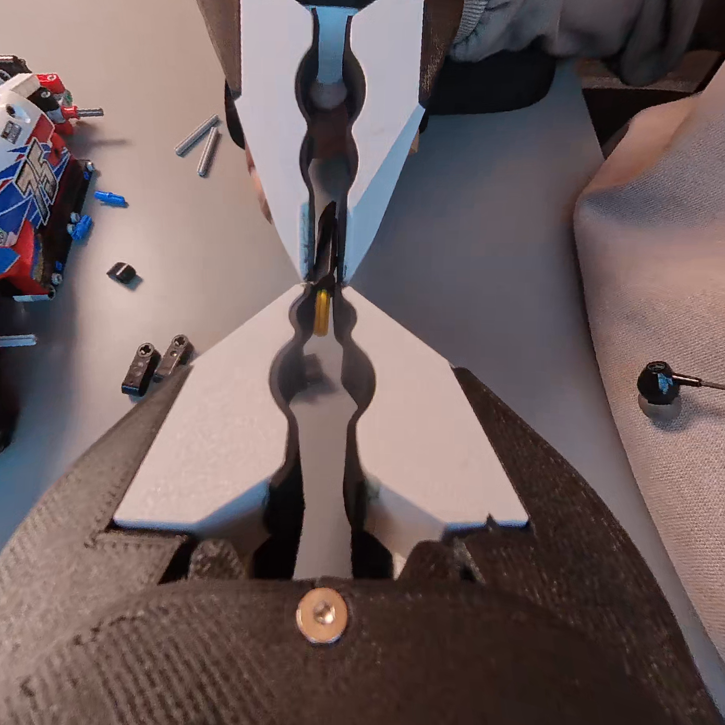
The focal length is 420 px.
camera-to-spot at <285, 12> distance	0.131 m.
the spot at <380, 349> range from camera	0.102 m.
the spot at <432, 475> camera distance	0.075 m.
viewer distance to the spot at <487, 51>	0.254 m.
viewer distance to the spot at <539, 528>	0.069 m.
est. distance the spot at <487, 51> to the spot at <95, 75>	0.264 m.
